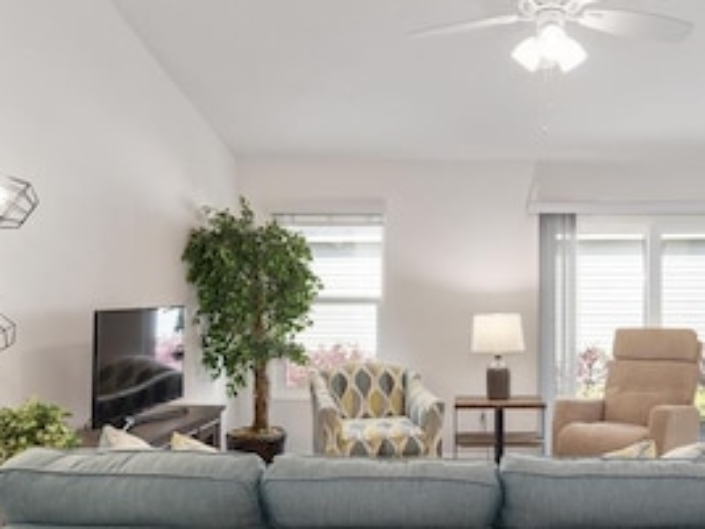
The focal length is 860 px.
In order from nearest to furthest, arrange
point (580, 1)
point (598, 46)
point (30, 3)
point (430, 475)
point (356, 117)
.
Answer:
point (430, 475) < point (580, 1) < point (30, 3) < point (598, 46) < point (356, 117)

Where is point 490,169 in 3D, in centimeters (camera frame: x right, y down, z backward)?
(108, -72, -650)

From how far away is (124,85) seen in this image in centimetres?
488

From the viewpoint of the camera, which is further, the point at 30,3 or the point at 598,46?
the point at 598,46

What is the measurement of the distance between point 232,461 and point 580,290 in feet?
15.8

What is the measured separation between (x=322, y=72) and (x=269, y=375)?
8.25ft

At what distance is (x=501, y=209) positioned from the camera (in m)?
6.47

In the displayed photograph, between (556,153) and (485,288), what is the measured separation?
1.15m

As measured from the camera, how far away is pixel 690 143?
19.5 feet

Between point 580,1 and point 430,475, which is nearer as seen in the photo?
point 430,475

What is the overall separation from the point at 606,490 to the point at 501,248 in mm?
4654

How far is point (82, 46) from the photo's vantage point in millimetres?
4429

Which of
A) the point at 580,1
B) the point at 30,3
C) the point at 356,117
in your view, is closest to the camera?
the point at 580,1

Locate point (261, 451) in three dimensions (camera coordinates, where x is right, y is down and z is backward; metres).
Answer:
(-0.56, 1.23, -5.70)

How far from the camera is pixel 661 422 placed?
186 inches

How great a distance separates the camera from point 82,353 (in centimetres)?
430

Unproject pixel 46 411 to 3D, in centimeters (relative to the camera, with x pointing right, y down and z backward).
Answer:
(-102, 51, -308)

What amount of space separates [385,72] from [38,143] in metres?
2.05

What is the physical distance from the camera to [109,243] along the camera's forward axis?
15.3 feet

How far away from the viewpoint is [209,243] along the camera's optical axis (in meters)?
5.76

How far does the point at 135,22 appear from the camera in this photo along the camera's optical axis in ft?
16.1

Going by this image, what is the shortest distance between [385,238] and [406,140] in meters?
0.81

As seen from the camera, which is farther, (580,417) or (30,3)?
(580,417)
